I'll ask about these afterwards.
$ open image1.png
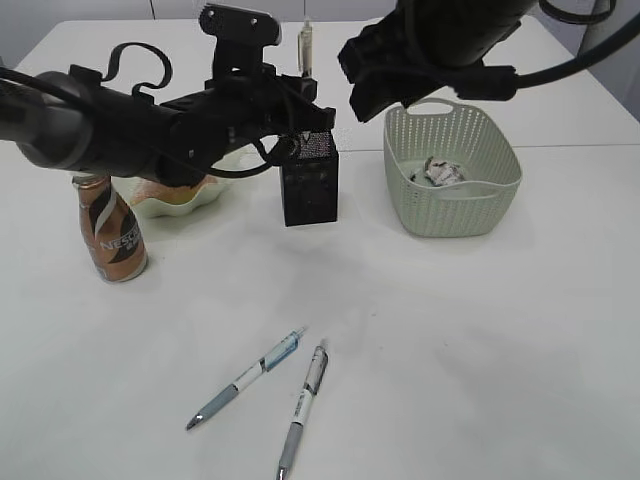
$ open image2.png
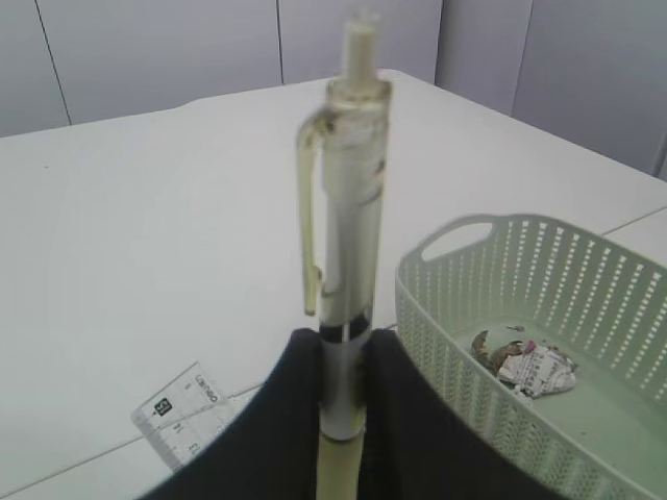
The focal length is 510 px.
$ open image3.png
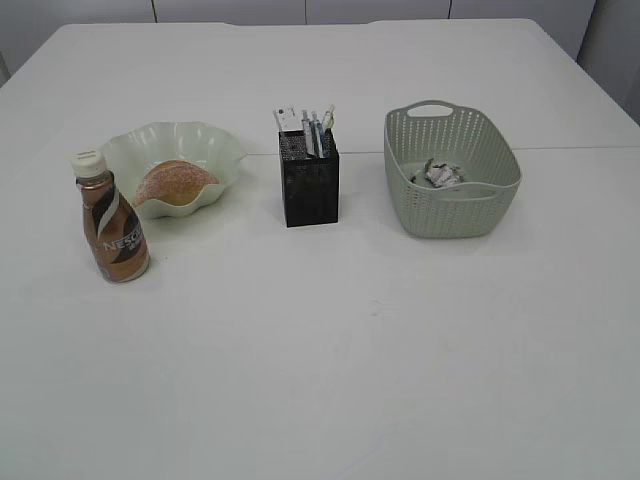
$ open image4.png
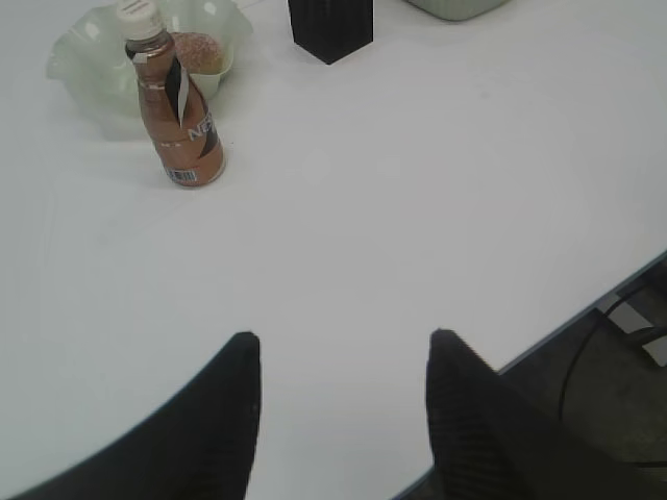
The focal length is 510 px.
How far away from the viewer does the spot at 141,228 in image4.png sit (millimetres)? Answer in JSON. {"result_mm": 471}
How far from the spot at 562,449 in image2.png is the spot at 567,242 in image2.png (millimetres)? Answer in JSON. {"result_mm": 179}
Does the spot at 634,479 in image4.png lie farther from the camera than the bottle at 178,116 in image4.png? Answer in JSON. {"result": false}
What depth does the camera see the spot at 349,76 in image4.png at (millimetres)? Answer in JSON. {"result_mm": 588}
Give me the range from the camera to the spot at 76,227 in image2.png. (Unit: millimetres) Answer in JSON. {"result_mm": 521}
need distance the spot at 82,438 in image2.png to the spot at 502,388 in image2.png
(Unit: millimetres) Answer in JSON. {"result_mm": 254}
